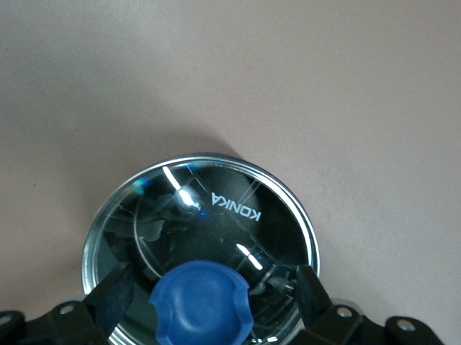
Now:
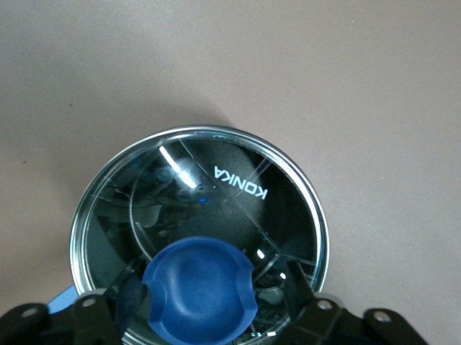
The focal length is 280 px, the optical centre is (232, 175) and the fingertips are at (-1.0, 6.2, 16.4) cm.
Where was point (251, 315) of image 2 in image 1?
[248, 328]
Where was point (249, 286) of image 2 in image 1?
[245, 302]
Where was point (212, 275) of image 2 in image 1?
[212, 294]
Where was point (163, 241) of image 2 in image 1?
[166, 254]
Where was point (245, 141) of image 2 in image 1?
[240, 167]
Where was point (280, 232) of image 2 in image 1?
[276, 244]
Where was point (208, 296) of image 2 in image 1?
[209, 312]
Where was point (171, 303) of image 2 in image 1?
[175, 319]
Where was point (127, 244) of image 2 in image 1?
[132, 257]
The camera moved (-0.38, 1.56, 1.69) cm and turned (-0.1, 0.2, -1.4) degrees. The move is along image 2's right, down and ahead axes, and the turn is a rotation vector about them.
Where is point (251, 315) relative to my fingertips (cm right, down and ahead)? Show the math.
Same point in image 1: (248, 328)
Lens distortion: small
Corrected for the turn = (248, 328) rotated by (0.1, -0.2, 1.4) degrees = (243, 328)
Parallax in y = 328 - 315 = 13 px
Pixels from centre = 328 - 175 = 153 px
Depth = (focal length * move down - pixels from centre * move ahead) / parallax = (280 * 1.56 - 153 * 1.69) / 13 = (436.8 - 258.57) / 13 = 178.23 / 13 = 13.7 cm
Right of the camera = (x - centre x) * depth / focal length = (251 - 232) * 13.7 / 280 = 0.9 cm
Down from the camera = (y - centre y) * depth / focal length = (315 - 175) * 13.7 / 280 = 6.8 cm
Offset = (right, down, depth) - fingertips = (0.9, 6.8, 13.7) - (-1.0, 6.2, 16.4) = (1.9, 0.6, -2.7) cm
Between the fingers? maybe
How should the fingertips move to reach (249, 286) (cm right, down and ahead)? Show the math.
Same point in image 1: (245, 302)
Lens distortion: small
Corrected for the turn = (245, 302) rotated by (0.1, -0.2, 1.4) degrees = (241, 302)
Parallax in y = 302 - 286 = 16 px
Pixels from centre = 302 - 175 = 127 px
Depth = (focal length * move down - pixels from centre * move ahead) / parallax = (280 * 1.56 - 127 * 1.69) / 16 = (436.8 - 214.63) / 16 = 222.17 / 16 = 13.9 cm
Right of the camera = (x - centre x) * depth / focal length = (249 - 232) * 13.9 / 280 = 0.8 cm
Down from the camera = (y - centre y) * depth / focal length = (286 - 175) * 13.9 / 280 = 5.5 cm
Offset = (right, down, depth) - fingertips = (0.8, 5.5, 13.9) - (-1.0, 6.2, 16.4) = (1.8, -0.7, -2.5) cm
Between the fingers? yes
